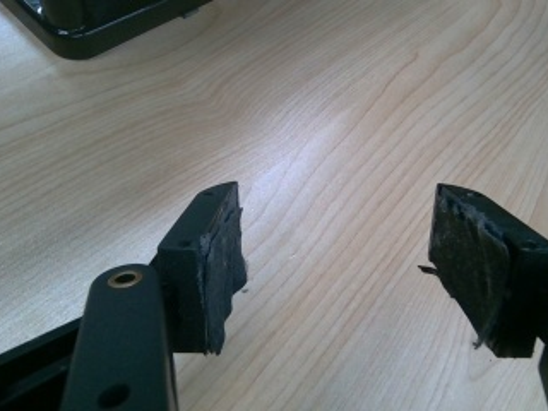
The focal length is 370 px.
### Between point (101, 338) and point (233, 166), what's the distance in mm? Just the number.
122

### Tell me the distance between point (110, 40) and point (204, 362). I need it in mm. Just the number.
151

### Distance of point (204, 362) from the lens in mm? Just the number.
138

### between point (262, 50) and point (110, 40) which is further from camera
point (262, 50)

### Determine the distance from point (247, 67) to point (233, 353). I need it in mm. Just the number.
142

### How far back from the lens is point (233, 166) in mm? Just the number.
173

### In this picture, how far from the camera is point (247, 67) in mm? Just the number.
200

